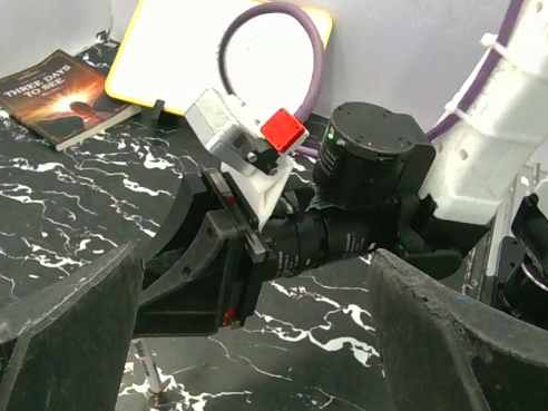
How far back from the lens is the point at (x=127, y=150) in centimeters?
65.2
If you measured straight from the point at (x=143, y=140) to the point at (x=207, y=258) with a ruler, what would you get in centimeters?
43.4
I need the actual distance from the point at (x=127, y=150) to the point at (x=153, y=60), not the on-screen one. (in centimeters)
15.2
The point at (x=207, y=258) — depth in centimeters?
28.2
In the actual world, the point at (x=303, y=226) is how far from the point at (x=453, y=49) in centimeters?
47.1
What distance is the point at (x=143, y=140) from the camera at in centimeters?
67.3
how far away is the point at (x=303, y=226) from the camera in this shot
(in centimeters)
32.7
The point at (x=453, y=49) is how far from the camera in centimeters?
66.8
